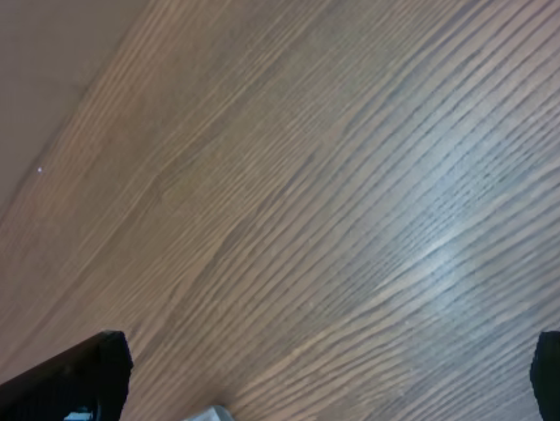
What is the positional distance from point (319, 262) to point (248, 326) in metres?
0.10

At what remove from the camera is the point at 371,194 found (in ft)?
1.08

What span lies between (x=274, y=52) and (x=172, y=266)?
0.751 ft

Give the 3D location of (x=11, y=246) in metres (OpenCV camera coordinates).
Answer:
(-0.347, 0.046, 0.588)

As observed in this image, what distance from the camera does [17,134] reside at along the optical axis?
20.15 inches

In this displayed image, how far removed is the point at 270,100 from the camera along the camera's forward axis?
1.231 ft

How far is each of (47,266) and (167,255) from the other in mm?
199

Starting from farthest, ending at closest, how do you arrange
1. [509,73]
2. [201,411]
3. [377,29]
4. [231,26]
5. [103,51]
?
1. [103,51]
2. [201,411]
3. [231,26]
4. [377,29]
5. [509,73]

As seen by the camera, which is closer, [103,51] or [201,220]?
[201,220]

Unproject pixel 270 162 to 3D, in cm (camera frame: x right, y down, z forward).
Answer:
(-0.7, -4.2, 37.6)

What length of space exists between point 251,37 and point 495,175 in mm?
244

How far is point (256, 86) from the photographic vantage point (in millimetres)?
383

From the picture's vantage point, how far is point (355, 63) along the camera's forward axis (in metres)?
0.33

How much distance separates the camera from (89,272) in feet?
1.66

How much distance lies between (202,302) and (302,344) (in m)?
0.11

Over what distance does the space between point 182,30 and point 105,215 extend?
0.709ft

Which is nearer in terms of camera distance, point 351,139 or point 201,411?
point 351,139

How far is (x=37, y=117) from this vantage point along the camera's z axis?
50.5cm

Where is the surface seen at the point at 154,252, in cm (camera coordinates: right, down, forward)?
(-12.7, 4.3, 45.2)

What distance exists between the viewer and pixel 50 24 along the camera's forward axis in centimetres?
42.0

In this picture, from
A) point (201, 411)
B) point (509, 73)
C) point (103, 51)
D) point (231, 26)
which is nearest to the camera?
point (509, 73)

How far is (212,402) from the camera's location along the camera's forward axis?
1.364 feet

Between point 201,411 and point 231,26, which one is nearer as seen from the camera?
point 231,26
